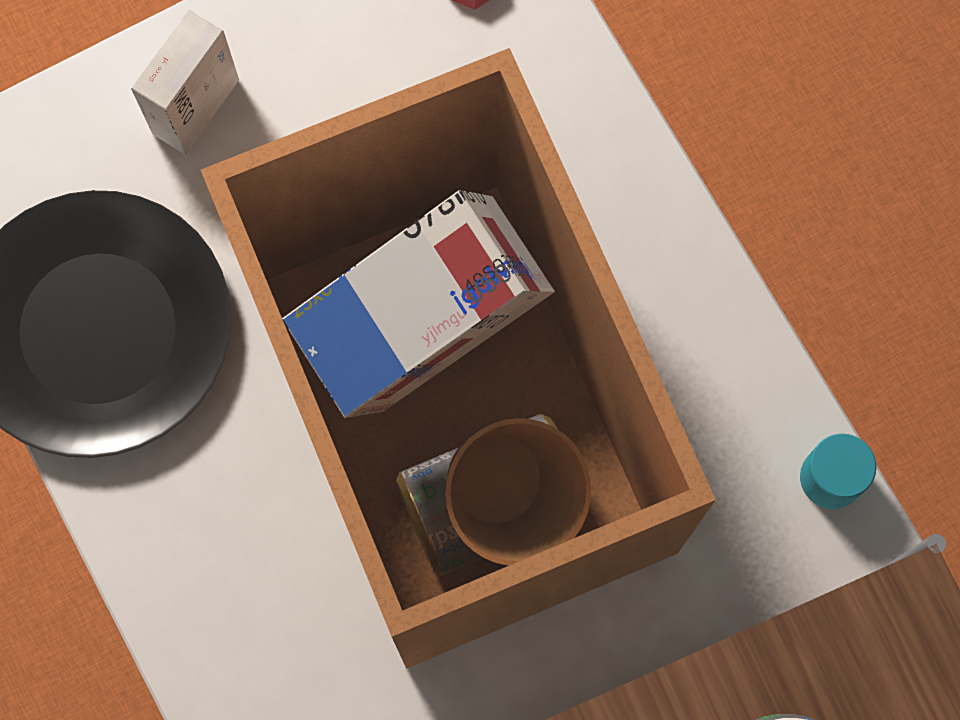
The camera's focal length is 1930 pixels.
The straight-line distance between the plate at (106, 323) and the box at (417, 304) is 1.1ft.
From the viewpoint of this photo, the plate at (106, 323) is 4.4ft away.
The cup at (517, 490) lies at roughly 4.1ft from the camera.
